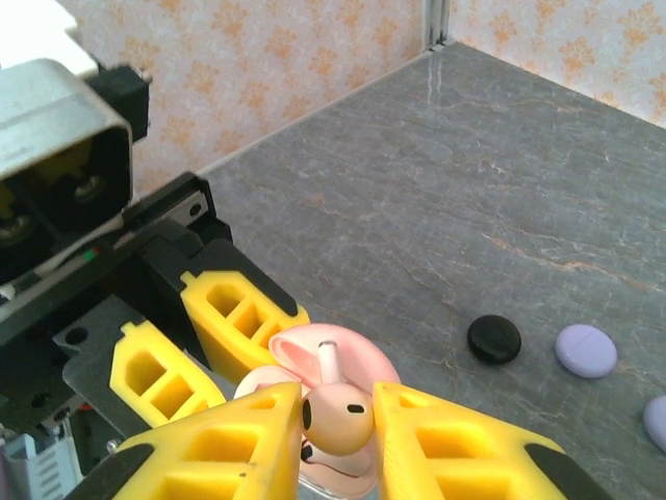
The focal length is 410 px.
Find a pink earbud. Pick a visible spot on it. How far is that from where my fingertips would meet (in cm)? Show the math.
Where the fingertips would meet: pixel (338, 399), depth ≈ 9.3 cm
Pink earbud: pixel (338, 421), depth ≈ 8.8 cm
Forward = object depth − fingertip depth = 8.8 − 9.3 = -0.5 cm
Right of the fingertips ≈ 0.0 cm
Down from the fingertips ≈ 0.3 cm
Distance = √(forward² + right² + down²) = √((-0.5)² + 0.0² + 0.3²) = 0.6 cm
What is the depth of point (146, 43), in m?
0.553
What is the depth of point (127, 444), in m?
0.064
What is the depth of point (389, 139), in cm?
61.8
